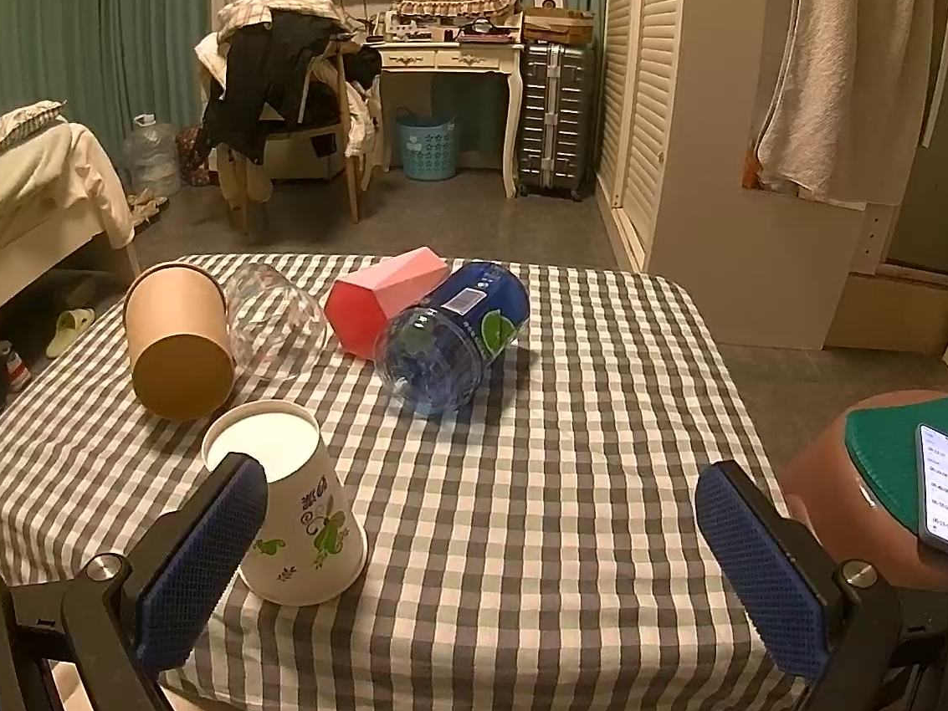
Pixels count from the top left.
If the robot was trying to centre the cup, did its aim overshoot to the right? Yes
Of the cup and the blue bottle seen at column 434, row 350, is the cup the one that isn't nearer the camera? No
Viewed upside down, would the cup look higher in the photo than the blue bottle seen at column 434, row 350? Yes
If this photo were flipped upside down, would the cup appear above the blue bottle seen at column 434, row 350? Yes
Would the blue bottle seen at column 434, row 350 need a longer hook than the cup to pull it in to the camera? Yes
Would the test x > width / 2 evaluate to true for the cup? No
